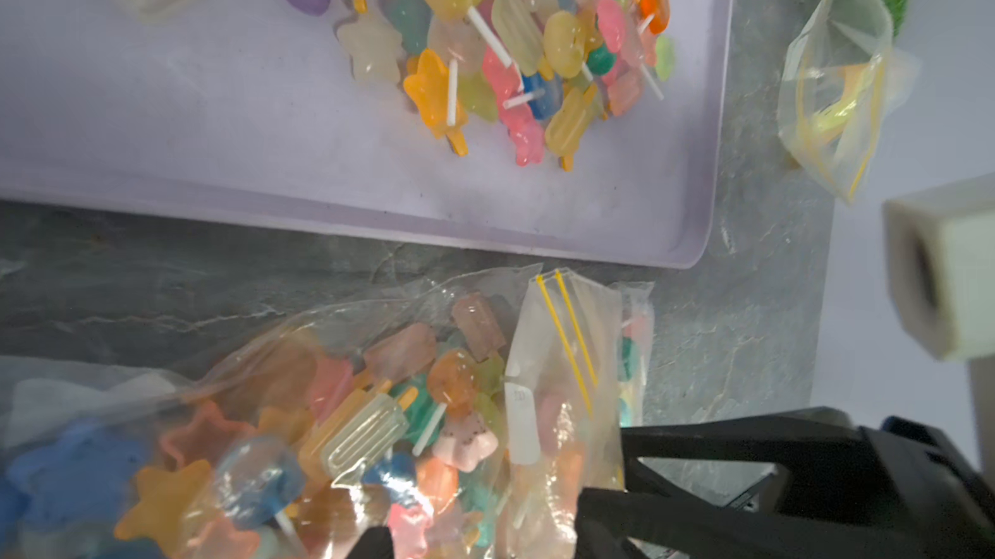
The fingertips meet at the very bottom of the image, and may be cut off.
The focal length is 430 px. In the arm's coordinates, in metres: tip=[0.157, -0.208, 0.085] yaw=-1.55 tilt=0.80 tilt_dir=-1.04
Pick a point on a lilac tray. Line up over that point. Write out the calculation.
Lilac tray: at (207, 115)
Going straight down, the gripper lands at: (373, 473)
Offset right in the picture ~ -0.034 m
Offset up in the picture ~ 0.096 m
Picture right, in the arm's axes = (cos(yaw), sin(yaw)) = (cos(-1.55), sin(-1.55)) = (0.021, -1.000)
Picture up, in the arm's axes = (-sin(yaw), cos(yaw)) = (1.000, 0.021)
Move = offset right * picture right + offset up * picture up = -0.034 * (0.021, -1.000) + 0.096 * (1.000, 0.021) = (0.095, 0.036) m
Target = tip + move = (0.157, -0.208) + (0.095, 0.036) = (0.252, -0.172) m
Length of the move = sqrt(0.095**2 + 0.036**2) = 0.102 m
Lined up already (within 0.02 m)? 0.102 >= 0.02, so no
